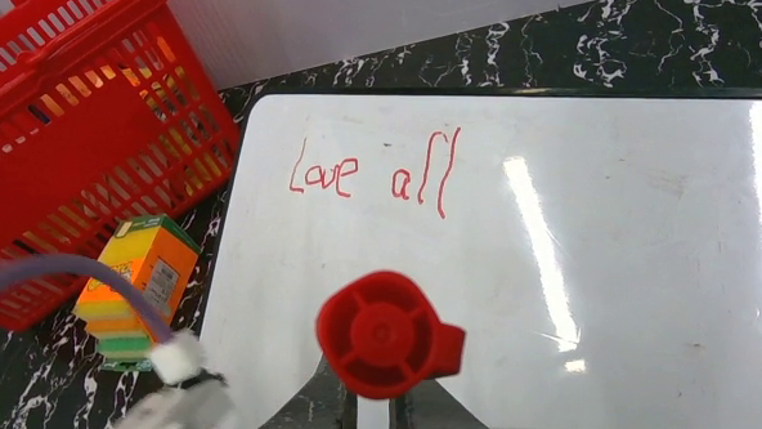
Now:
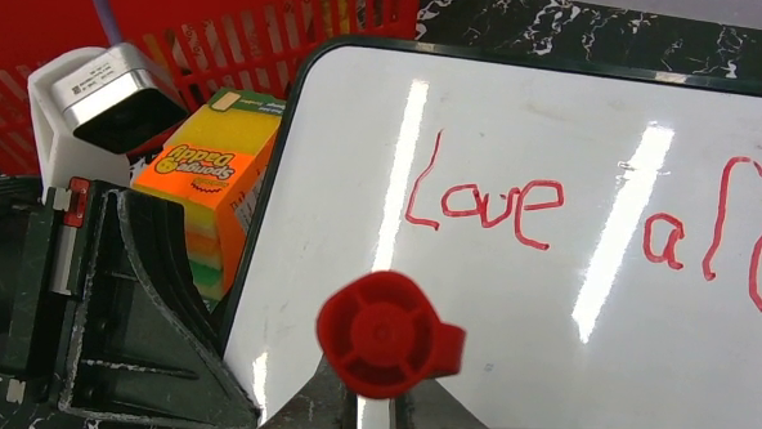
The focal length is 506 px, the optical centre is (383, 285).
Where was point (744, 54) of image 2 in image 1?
[473, 49]
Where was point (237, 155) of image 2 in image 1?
[134, 261]
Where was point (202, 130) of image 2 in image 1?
[113, 253]
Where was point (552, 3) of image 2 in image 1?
[345, 63]
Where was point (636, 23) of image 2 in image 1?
[401, 56]
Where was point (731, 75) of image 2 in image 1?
[465, 68]
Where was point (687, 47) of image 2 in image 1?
[435, 59]
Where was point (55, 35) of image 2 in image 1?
[6, 230]
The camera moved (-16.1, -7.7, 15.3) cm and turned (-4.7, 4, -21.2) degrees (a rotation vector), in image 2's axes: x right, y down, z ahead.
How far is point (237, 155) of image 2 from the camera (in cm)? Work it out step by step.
In image 1: (134, 261)
Lens distortion: small
With the camera's turn undone = (134, 261) rotated by (4.7, -4, 21.2) degrees = (120, 118)
Shift in x = 120 - 237 = -117 px
Pixels from centre = 120 - 383 = -263 px
Depth = (focal length · move right - pixels from centre · move ahead) / shift = (506 · (-16.1) - (-263) · 15.3) / (-117) = (-8146.6 - (-4023.9)) / (-117) = -4122.7 / (-117) = 35.2 cm
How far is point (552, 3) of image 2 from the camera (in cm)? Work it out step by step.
In image 1: (345, 63)
Lens distortion: small
With the camera's turn undone = (345, 63) rotated by (4.7, -4, 21.2) degrees = (402, 7)
Shift in x = 402 - 552 = -150 px
Pixels from centre = 402 - 383 = 19 px
Depth = (focal length · move right - pixels from centre · move ahead) / shift = (506 · (-16.1) - 19 · 15.3) / (-150) = (-8146.6 - 290.7) / (-150) = -8437.3 / (-150) = 56.2 cm
